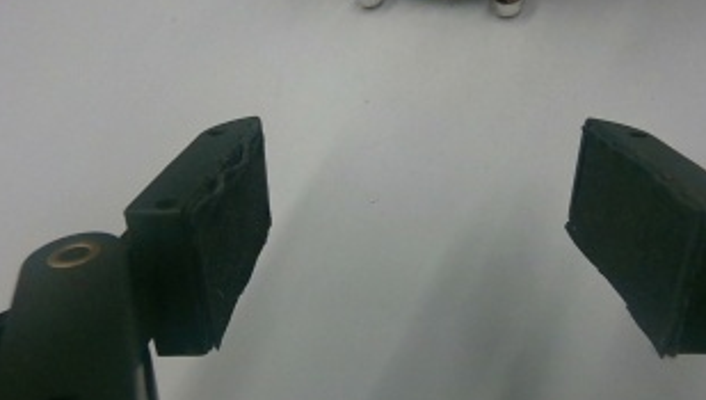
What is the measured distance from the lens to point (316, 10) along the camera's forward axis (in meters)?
0.212

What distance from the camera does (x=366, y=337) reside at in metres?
0.139

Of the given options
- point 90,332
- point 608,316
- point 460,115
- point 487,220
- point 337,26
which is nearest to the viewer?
point 90,332

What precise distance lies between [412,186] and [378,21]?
3.14 inches

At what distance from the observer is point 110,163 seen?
0.664 feet

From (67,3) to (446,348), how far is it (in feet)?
0.889

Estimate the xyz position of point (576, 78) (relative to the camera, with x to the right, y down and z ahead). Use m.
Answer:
(0.074, -0.040, 0.157)

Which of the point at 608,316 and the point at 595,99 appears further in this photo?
the point at 595,99

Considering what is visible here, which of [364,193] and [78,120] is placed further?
[78,120]

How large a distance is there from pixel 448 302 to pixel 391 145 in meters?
0.057

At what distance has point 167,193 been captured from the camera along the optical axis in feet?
0.257

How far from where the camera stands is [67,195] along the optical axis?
0.200 m

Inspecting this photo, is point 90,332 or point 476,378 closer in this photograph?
point 90,332

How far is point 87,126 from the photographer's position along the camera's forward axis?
0.712 ft

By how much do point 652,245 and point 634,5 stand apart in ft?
0.414

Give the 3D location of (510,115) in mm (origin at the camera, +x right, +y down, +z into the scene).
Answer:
(52, -28, 159)

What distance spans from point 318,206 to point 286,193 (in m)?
0.014

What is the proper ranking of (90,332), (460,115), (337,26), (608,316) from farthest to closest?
(337,26)
(460,115)
(608,316)
(90,332)

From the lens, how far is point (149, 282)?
77 mm

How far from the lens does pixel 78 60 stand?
243 mm

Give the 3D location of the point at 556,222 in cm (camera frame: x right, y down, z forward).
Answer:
(5.8, 0.7, 13.8)

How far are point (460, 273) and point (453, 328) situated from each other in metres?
0.015

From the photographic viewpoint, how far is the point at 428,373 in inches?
5.10
